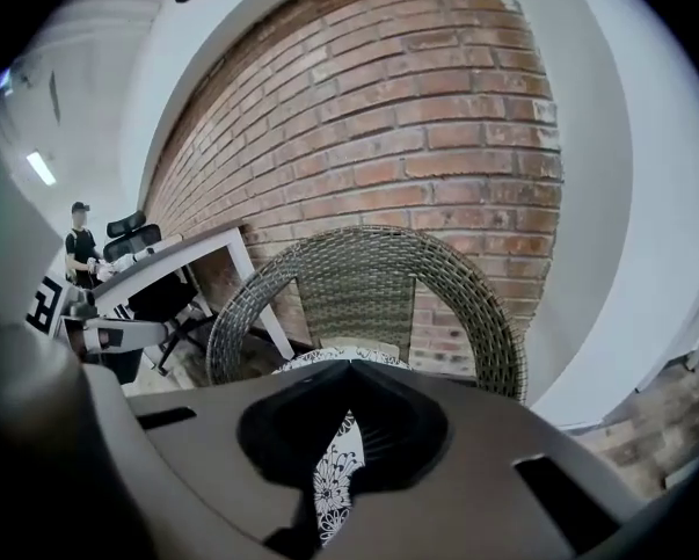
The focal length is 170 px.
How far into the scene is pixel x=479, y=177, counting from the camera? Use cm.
About 28.5 centimeters
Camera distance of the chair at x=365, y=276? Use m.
About 0.377 meters
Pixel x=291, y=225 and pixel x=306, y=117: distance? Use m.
About 0.325 meters
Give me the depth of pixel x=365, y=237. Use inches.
About 14.4 inches
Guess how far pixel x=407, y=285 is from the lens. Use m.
About 0.336 meters
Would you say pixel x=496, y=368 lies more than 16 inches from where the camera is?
No
